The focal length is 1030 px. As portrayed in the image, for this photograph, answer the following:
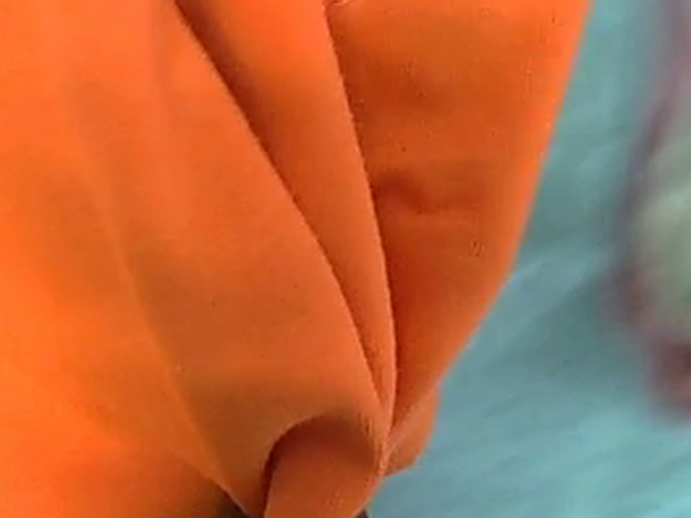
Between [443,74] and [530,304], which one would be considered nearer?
[443,74]

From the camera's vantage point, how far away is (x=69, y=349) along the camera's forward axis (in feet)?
0.47

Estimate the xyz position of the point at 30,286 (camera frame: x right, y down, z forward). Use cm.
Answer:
(-4.4, 0.4, 14.3)

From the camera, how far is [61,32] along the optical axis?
13.5 cm

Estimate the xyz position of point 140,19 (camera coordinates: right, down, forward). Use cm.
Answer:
(-2.6, -3.0, 13.3)

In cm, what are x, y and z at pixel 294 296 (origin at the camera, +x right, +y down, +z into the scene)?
(-0.6, 0.5, 12.8)

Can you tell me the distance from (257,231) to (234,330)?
0.042 feet

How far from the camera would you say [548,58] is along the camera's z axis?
154 mm

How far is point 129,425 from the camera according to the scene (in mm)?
145

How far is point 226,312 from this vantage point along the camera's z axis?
0.421 feet

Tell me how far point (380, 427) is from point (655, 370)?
0.529 ft

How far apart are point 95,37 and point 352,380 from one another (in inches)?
2.12

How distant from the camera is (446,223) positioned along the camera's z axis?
0.15 m

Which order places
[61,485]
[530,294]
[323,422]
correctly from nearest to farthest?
[323,422] < [61,485] < [530,294]

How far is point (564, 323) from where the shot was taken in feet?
0.85

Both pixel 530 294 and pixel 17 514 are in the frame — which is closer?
pixel 17 514

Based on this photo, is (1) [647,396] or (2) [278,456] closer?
(2) [278,456]

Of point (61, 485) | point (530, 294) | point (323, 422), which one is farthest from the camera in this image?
point (530, 294)

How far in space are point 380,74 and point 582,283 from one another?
129mm

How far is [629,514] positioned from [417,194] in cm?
15.5

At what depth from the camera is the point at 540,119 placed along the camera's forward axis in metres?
0.16

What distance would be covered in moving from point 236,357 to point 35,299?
3.4 centimetres

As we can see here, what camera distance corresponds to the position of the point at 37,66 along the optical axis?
5.37 inches
